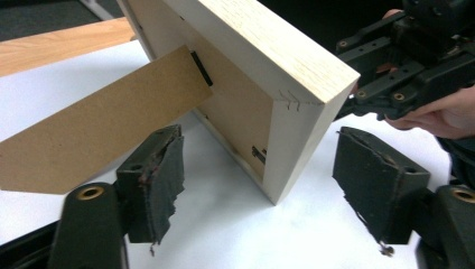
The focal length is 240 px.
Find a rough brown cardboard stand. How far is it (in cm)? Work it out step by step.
Pixel: (94, 131)
Endpoints: (84, 97), (116, 158)
Size in pixels = √((116 - 84)² + (158 - 97)²) = 69 px
Actual size ≈ 5.3 cm
Distance from the camera = focal length · actual size / size in pixels = 240 · 5.3 / 69 = 18.4 cm
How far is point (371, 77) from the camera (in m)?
0.216
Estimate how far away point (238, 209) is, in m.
0.245
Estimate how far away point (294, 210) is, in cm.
26.0
